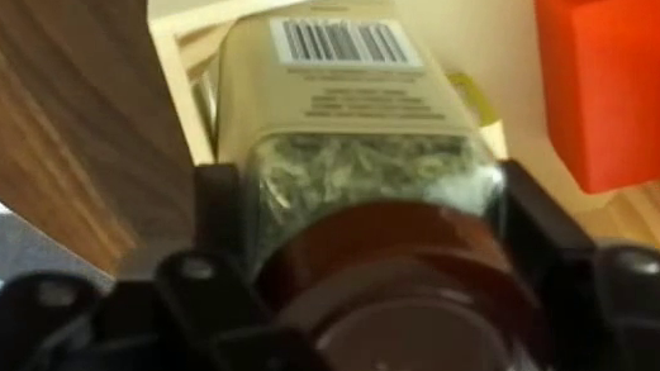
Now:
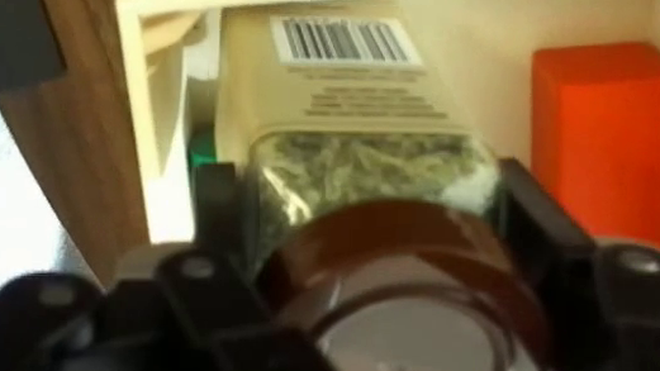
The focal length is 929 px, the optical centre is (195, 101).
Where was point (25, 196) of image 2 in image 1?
out of view
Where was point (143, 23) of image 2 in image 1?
moved
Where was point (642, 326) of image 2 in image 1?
on the gripper
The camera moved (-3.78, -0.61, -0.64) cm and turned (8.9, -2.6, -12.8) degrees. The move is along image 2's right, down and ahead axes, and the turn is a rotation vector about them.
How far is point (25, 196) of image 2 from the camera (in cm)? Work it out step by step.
Match in image 1: out of view, so can't triangulate
Depth by eye ≈ 103.7 cm
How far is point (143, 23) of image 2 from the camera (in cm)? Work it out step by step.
Match in image 1: it moved, so can't triangulate
Depth by eye ≈ 19.6 cm
